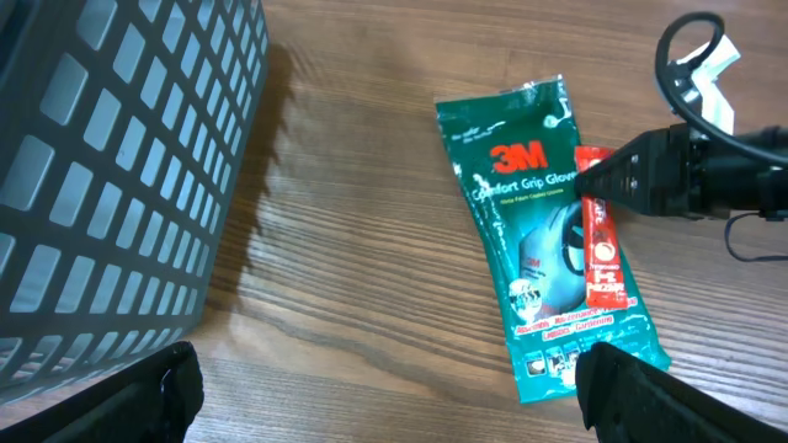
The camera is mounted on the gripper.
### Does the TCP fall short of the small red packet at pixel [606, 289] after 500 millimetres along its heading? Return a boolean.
False

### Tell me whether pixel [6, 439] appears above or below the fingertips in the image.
Below.

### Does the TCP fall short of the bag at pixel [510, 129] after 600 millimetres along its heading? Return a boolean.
False

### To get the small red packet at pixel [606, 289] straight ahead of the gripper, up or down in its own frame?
Down.

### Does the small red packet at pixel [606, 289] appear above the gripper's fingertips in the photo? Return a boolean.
True.

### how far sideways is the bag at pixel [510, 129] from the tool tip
Right: 115 millimetres.

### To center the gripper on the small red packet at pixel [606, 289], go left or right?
Right.

